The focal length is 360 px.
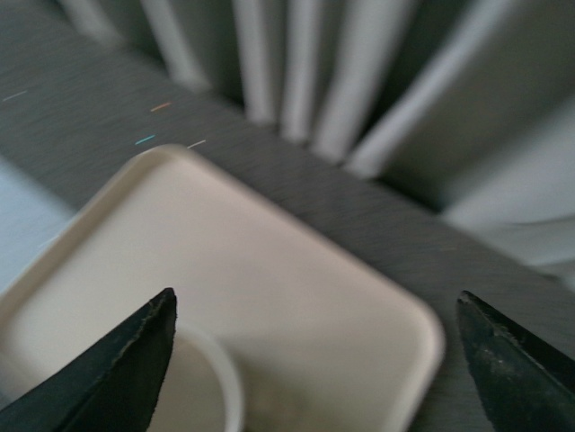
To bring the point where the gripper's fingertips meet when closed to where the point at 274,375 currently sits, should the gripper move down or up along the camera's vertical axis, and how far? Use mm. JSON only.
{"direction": "down", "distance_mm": 93}

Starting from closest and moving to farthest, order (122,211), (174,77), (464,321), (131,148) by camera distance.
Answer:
(464,321) → (122,211) → (131,148) → (174,77)

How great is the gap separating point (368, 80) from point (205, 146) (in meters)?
0.180

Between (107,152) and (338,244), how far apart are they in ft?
0.775

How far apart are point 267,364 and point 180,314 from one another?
0.079 metres

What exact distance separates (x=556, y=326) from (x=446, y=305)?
0.094 metres

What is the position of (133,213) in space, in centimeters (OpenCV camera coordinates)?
(-13.7, -0.6, 31.6)

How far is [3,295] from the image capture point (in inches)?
10.74

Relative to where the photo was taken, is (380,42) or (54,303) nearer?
(380,42)

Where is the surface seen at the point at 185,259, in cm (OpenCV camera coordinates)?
(-8.6, 3.3, 30.1)

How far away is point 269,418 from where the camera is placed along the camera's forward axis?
253 mm

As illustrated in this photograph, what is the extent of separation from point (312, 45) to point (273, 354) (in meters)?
0.220

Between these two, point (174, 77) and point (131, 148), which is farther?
point (174, 77)

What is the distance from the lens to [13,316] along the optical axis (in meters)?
0.273

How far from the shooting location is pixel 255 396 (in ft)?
0.849

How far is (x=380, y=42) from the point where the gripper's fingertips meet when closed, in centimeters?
17.3

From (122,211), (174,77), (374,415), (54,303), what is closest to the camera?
(374,415)

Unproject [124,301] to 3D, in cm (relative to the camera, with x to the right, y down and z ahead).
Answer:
(-13.0, 6.5, 28.3)

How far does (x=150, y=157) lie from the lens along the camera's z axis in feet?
1.098

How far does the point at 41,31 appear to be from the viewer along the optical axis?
1.340ft

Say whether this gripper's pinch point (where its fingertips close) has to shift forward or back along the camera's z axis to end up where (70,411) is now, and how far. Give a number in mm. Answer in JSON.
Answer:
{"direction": "back", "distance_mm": 42}

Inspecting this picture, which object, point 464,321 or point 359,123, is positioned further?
point 359,123

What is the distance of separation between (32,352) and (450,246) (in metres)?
0.348

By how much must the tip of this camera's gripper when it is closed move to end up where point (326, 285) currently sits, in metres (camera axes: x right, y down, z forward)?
(0.024, 0.032, 0.197)

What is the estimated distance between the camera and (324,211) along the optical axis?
328mm

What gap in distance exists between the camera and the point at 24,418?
0.057m

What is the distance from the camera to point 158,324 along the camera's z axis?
0.085 meters
